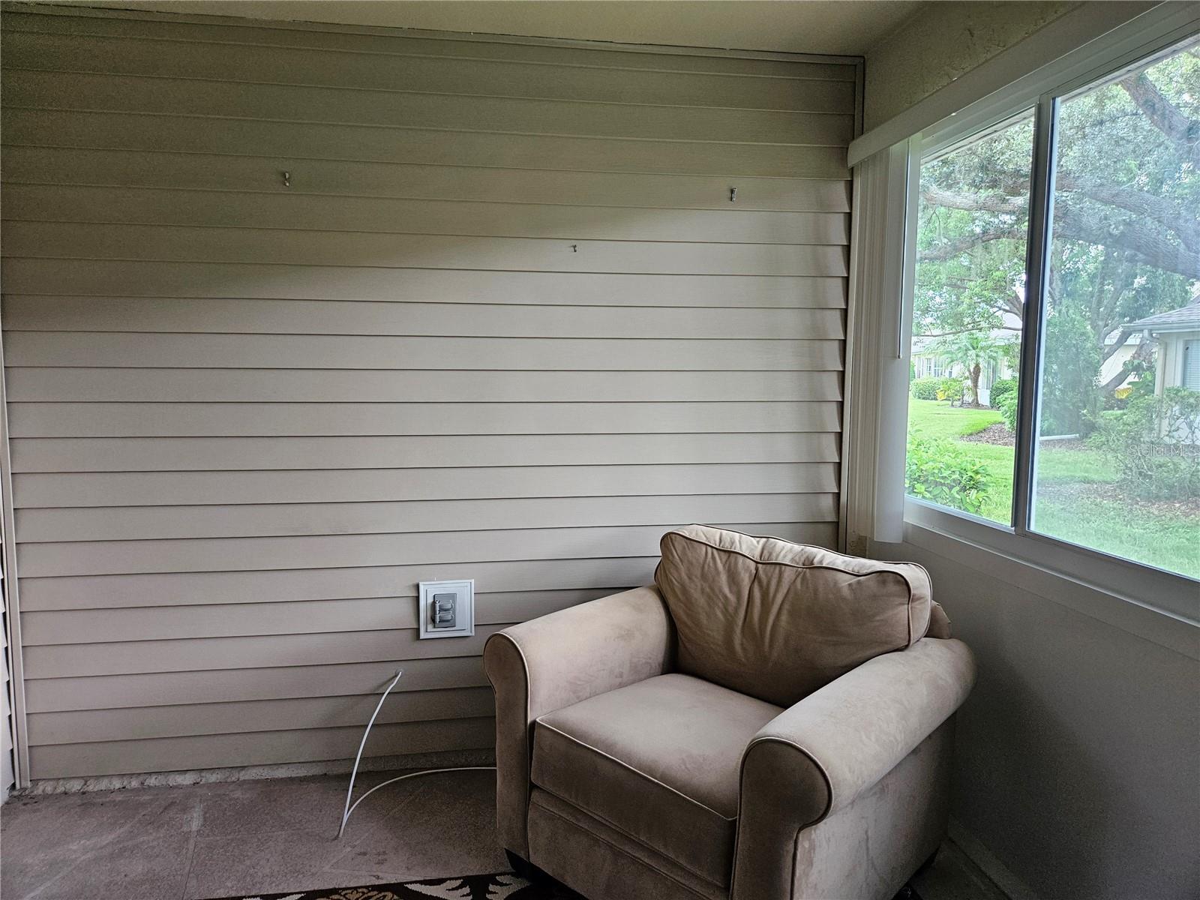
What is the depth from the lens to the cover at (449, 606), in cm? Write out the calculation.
Edges: (445, 581), (445, 638)
True size across the view ≈ 19.8 cm
Apparent size = 638 - 581 = 57 px
Focal length ≈ 800 px
Depth = focal length · true size / apparent size = 800 · 19.8 / 57 = 277.9 cm
